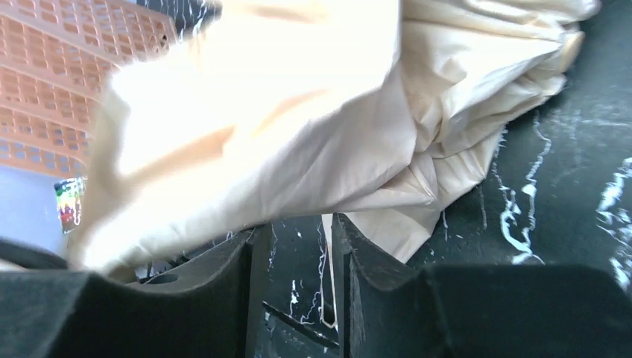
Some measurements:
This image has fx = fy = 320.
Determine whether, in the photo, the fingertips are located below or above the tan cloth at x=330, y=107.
below
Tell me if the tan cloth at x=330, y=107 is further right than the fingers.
yes
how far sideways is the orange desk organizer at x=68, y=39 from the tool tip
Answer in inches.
left 11.7 in
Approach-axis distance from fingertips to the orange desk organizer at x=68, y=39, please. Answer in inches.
around 12.4 in
